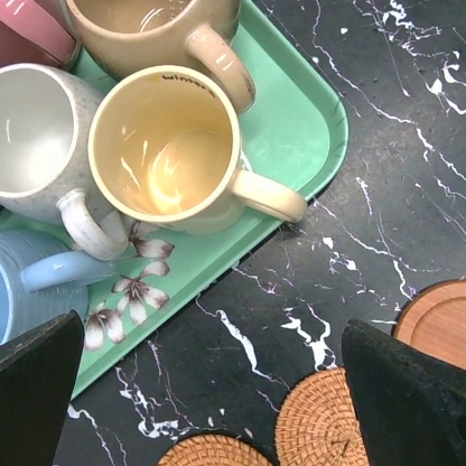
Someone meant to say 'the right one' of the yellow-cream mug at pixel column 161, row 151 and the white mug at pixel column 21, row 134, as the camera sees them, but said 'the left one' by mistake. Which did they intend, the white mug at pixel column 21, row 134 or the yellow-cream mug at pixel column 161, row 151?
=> the yellow-cream mug
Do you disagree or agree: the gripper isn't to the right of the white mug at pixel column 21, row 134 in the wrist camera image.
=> disagree
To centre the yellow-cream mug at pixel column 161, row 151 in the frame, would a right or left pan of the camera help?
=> left
